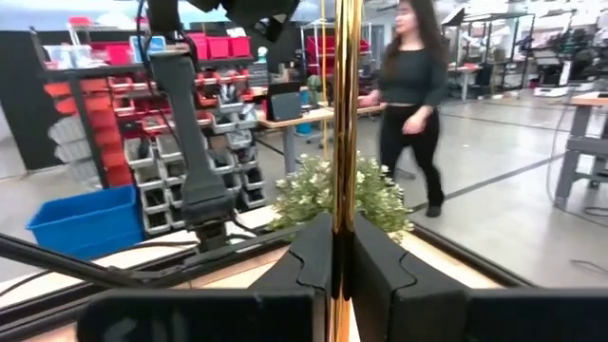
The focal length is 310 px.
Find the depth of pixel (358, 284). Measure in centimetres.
8.0 cm.
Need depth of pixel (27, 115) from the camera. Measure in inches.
136.3 in.
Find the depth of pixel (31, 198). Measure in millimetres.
2935 mm.
